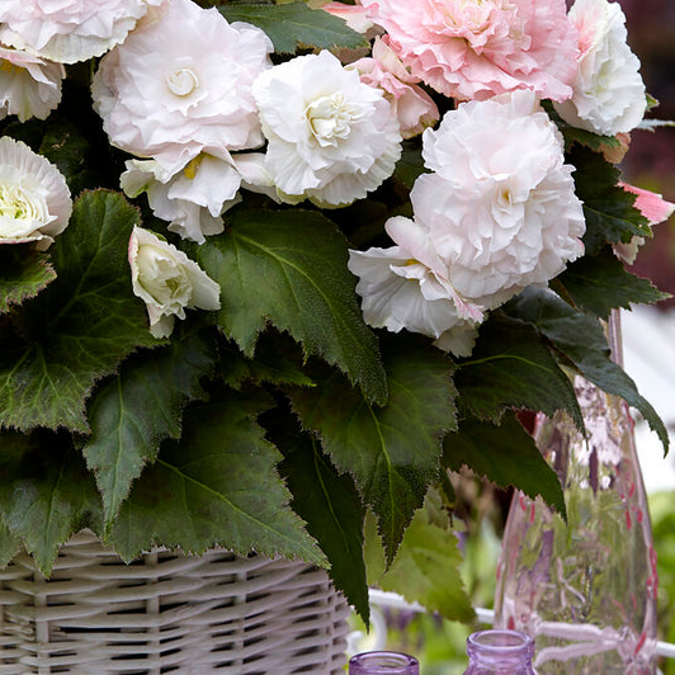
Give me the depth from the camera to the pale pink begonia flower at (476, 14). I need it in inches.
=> I'd say 40.3 in.
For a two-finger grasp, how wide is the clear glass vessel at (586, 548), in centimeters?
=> Maybe 9.0 cm.
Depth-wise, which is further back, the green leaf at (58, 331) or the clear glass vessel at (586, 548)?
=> The clear glass vessel is further away.
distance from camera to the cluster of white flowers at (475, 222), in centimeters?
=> About 99.4 cm from the camera.
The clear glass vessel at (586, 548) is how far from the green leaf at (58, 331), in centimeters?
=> ~38.4 cm
